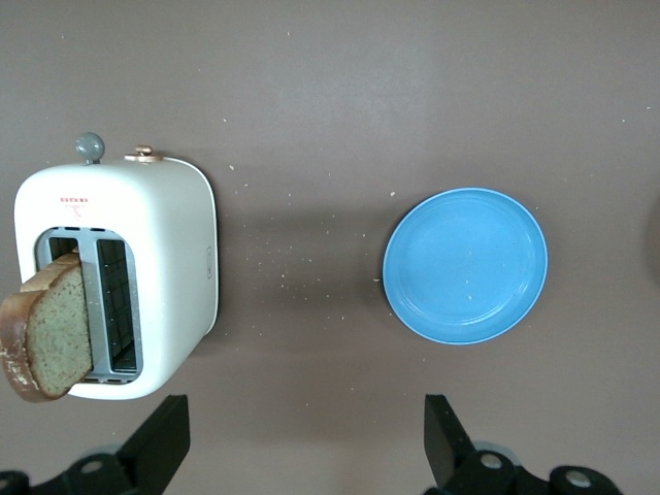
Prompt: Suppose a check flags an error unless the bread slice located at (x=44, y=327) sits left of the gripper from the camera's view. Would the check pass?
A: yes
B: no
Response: A

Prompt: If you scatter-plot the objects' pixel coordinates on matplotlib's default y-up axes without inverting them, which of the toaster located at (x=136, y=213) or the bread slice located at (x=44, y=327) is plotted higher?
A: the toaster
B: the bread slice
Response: B

